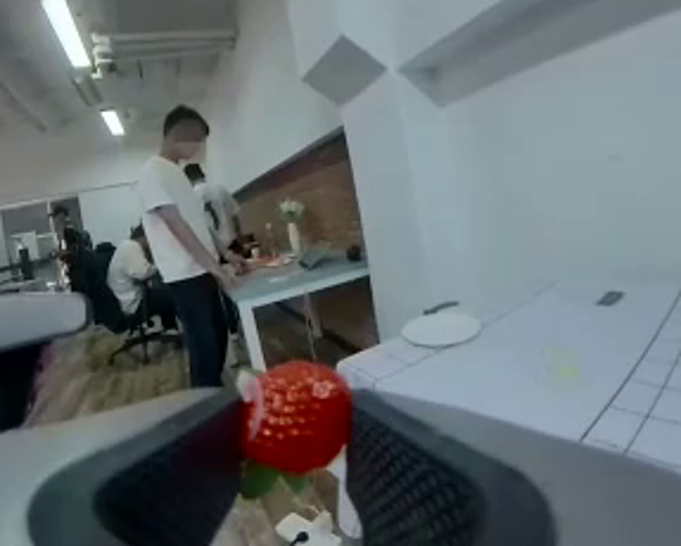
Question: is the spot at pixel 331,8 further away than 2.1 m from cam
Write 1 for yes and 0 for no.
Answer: 0

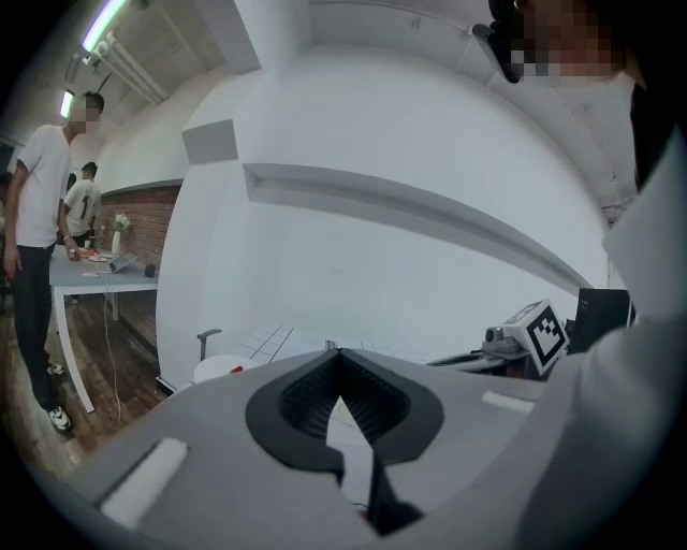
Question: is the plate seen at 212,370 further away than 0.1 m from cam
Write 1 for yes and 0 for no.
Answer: 1

